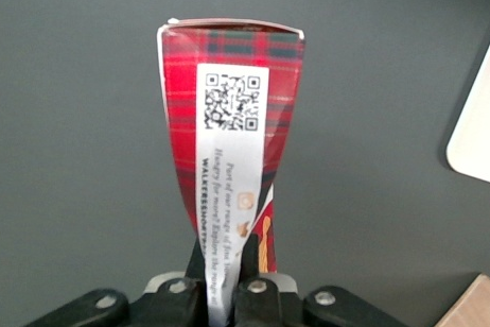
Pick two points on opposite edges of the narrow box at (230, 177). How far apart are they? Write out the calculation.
Actual size ≈ 8.6 cm
Endpoints: (230, 19), (230, 311)
Size in pixels = 311 − 19 = 292 px
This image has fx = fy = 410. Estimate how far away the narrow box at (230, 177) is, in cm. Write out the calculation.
Distance from the camera = focal length × actual size / size in pixels = 410 × 8.6 / 292 = 12.1 cm
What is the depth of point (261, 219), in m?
0.172
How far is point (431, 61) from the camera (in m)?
0.607
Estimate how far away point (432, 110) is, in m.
0.622
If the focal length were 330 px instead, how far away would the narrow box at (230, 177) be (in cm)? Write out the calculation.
Distance from the camera = focal length × actual size / size in pixels = 330 × 8.6 / 292 = 9.7 cm
